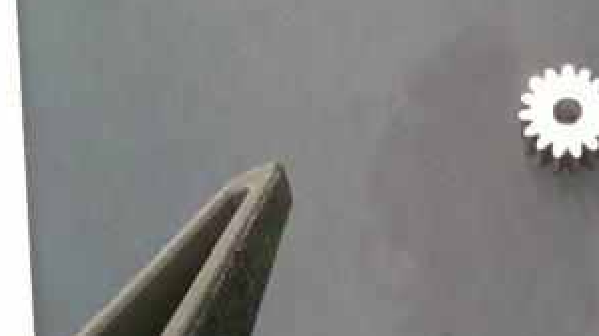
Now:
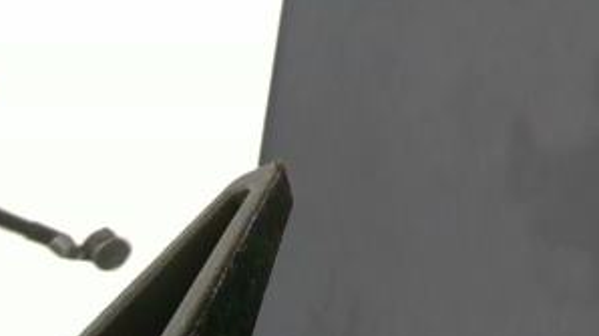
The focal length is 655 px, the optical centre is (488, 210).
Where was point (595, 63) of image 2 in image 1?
[380, 215]
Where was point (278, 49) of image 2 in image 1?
[33, 259]
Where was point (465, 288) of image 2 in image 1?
out of view
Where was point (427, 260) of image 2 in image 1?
out of view
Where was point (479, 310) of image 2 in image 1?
out of view
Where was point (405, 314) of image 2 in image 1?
out of view
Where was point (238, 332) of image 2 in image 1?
on the gripper
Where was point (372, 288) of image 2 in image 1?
out of view
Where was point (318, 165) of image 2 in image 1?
out of view
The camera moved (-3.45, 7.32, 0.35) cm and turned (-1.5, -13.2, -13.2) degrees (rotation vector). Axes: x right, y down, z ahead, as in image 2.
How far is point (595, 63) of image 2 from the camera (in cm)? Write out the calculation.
Same point in image 1: (380, 215)
Lens distortion: small
Corrected for the turn = (380, 215) rotated by (1.5, 13.2, 13.2) degrees = (534, 191)
Shift in y = 191 - 63 = 128 px
Pixels from centre = 191 - 210 = -19 px
Depth = (focal length * move down - pixels from centre * move ahead) / shift = (655 * 7.32 - (-19) * 0.35) / 128 = (4794.6 - (-6.65)) / 128 = 4801.25 / 128 = 37.5 cm
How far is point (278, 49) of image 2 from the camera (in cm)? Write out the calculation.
Same point in image 1: (33, 259)
Lens distortion: small
Corrected for the turn = (33, 259) rotated by (1.5, 13.2, 13.2) degrees = (230, 160)
Shift in y = 160 - 49 = 111 px
Pixels from centre = 160 - 210 = -50 px
Depth = (focal length * move down - pixels from centre * move ahead) / shift = (655 * 7.32 - (-50) * 0.35) / 111 = (4794.6 - (-17.5)) / 111 = 4812.1 / 111 = 43.4 cm
